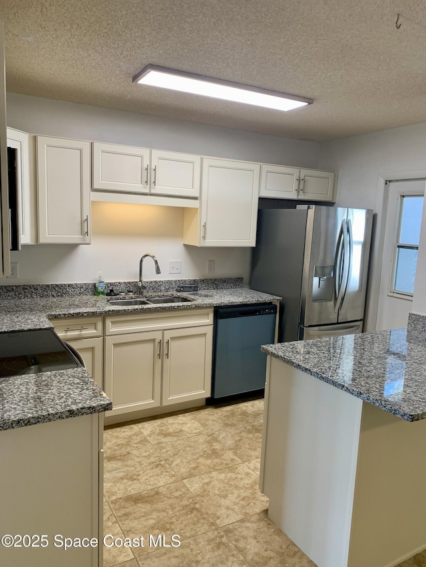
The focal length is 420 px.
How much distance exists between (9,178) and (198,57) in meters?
1.19

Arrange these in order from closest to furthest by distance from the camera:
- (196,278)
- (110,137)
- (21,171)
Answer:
(21,171) → (110,137) → (196,278)

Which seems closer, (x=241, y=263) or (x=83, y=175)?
(x=83, y=175)

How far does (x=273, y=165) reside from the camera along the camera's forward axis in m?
3.84

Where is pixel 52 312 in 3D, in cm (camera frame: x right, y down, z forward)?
(-106, 19, 279)

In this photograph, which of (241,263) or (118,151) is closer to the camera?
(118,151)

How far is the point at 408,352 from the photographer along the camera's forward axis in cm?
220

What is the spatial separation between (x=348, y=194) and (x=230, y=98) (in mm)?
1856

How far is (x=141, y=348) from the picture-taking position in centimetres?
314

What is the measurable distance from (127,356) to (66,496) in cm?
165

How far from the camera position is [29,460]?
4.56 ft

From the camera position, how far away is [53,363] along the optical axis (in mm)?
1852

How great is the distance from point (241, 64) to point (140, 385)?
2260 millimetres

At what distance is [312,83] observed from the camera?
2.53m

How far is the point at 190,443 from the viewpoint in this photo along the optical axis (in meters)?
2.97

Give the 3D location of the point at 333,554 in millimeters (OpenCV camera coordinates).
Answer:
(519, 1164, 1811)

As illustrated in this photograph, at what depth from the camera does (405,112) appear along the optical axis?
3.11 metres

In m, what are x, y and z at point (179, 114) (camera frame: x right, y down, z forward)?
(-0.27, -1.37, 3.42)

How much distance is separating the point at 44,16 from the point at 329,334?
304cm

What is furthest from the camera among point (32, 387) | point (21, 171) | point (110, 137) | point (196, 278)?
point (196, 278)

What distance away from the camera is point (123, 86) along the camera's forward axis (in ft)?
8.95

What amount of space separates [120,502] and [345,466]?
1.28 m

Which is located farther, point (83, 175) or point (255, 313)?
point (255, 313)
